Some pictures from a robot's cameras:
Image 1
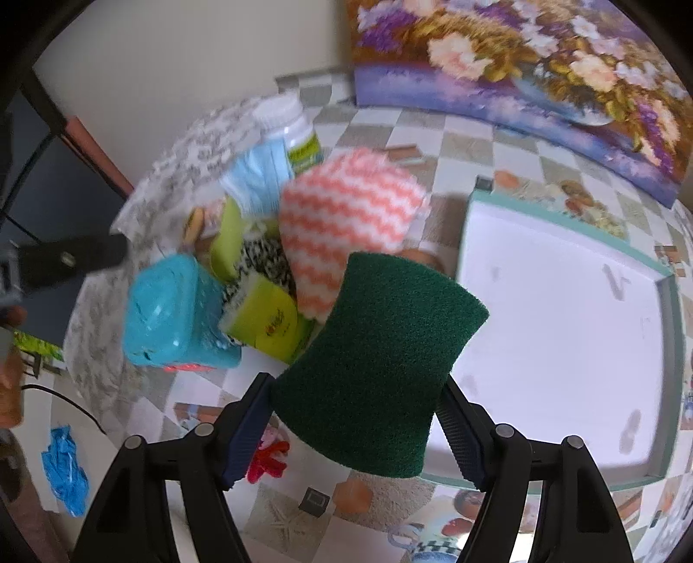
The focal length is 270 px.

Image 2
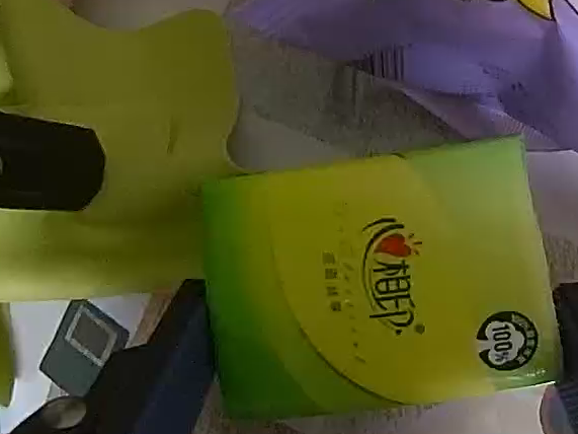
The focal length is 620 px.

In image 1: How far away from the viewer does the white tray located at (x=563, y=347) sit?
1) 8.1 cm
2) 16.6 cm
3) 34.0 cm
2
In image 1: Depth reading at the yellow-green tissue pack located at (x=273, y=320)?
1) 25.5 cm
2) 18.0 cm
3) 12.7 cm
2
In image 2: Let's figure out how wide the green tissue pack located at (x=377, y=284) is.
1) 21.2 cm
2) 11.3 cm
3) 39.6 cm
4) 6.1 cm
4
